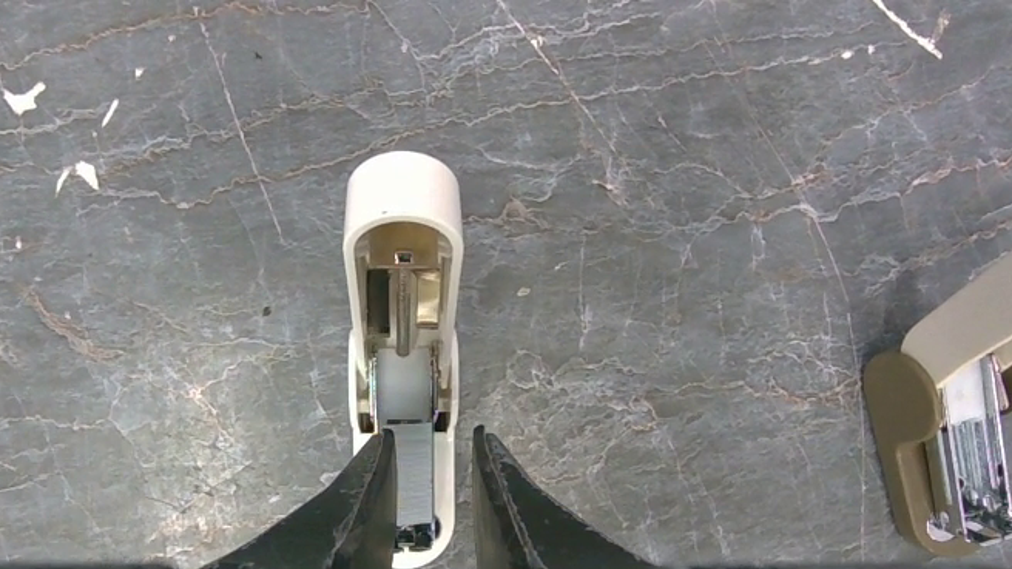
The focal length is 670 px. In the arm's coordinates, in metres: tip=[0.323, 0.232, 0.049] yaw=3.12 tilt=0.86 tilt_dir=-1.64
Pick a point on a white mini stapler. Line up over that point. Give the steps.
White mini stapler: at (403, 309)
Going straight down, the gripper lands at: (430, 435)
Gap right in the image ≈ -0.007 m
Gap up in the image ≈ 0.031 m
Image right, in the arm's axes = (cos(yaw), sin(yaw)) = (cos(3.12), sin(3.12)) = (-1.000, 0.022)
Image up, in the arm's axes = (-sin(yaw), cos(yaw)) = (-0.022, -1.000)
Move = gap right × image right + gap up × image up = -0.007 × (-1.000, 0.022) + 0.031 × (-0.022, -1.000) = (0.006, -0.031) m
Goal = tip + move = (0.323, 0.232) + (0.006, -0.031) = (0.329, 0.201) m
Distance to move = √(0.006² + (-0.031)²) = 0.032 m
Lined up to begin with (within 0.02 m)? 0.032 ≥ 0.02, so no
